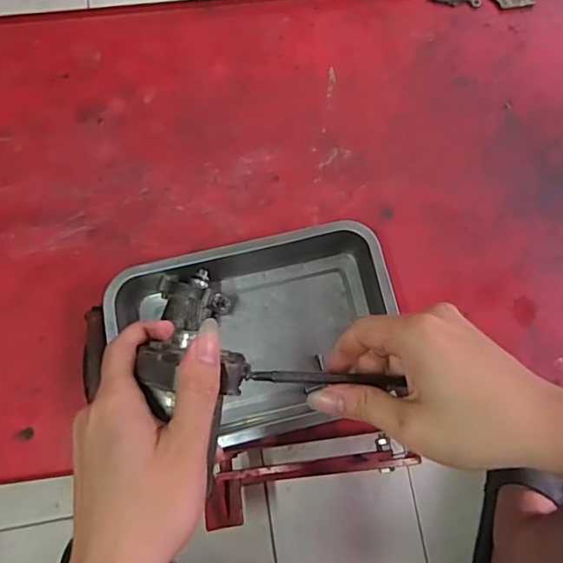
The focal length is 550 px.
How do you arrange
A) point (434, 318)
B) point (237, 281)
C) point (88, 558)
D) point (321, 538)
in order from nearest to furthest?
point (88, 558), point (434, 318), point (237, 281), point (321, 538)

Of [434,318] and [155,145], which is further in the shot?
[155,145]

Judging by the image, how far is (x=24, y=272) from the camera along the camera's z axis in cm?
67.6

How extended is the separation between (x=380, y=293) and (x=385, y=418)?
0.308 meters

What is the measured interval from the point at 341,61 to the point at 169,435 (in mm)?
594

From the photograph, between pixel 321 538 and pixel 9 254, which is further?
pixel 321 538

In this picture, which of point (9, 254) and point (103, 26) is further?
point (103, 26)

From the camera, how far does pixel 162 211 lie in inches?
27.08

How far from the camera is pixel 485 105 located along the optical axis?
71.2 cm

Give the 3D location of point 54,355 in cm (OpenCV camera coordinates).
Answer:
(-25.8, 8.3, 65.5)

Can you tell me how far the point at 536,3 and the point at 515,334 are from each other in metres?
0.476

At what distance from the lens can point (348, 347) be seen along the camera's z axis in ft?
1.138

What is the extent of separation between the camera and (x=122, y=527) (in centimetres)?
27.4

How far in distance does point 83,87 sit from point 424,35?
18.17 inches

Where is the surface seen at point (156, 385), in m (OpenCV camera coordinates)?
(-0.068, 0.057, 0.312)

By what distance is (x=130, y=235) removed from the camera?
68.4cm

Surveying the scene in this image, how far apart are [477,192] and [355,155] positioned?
164 mm

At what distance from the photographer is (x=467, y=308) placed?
63.7cm

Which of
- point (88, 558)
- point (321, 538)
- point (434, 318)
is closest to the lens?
point (88, 558)

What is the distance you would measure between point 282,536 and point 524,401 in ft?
1.878

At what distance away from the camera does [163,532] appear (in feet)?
0.909

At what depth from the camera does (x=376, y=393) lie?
1.069ft

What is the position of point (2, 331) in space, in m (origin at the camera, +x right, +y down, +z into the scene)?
(-0.318, 0.057, 0.661)
